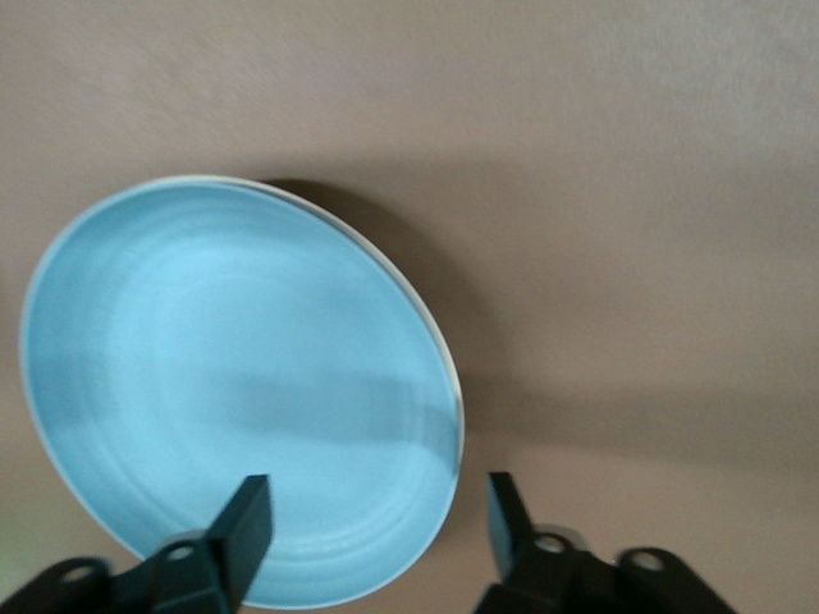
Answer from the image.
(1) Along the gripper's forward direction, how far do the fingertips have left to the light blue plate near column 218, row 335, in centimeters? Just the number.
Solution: 5.2
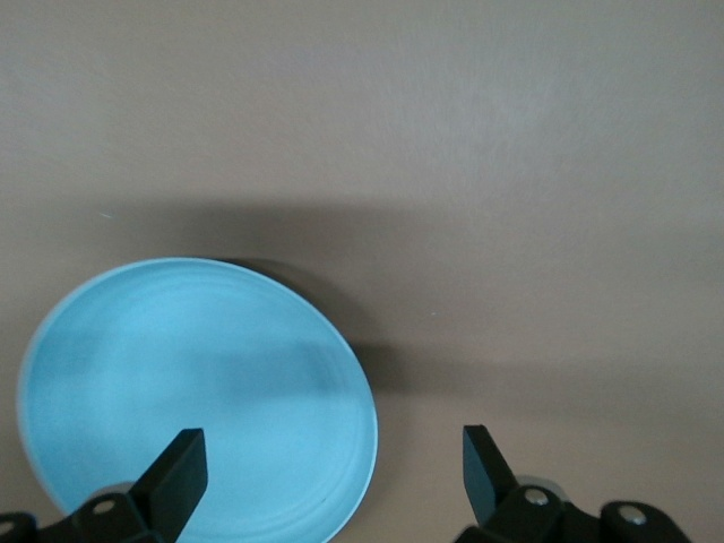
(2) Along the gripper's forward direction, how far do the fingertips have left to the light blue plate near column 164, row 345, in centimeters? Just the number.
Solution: 9.2
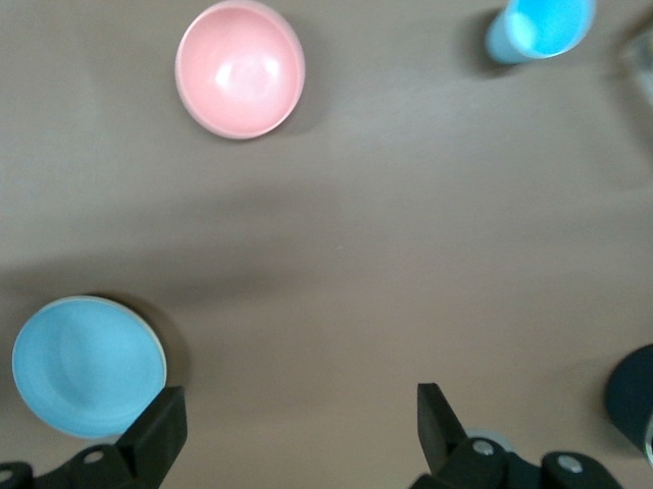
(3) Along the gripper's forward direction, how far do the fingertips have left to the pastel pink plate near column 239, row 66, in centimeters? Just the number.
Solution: 31.7
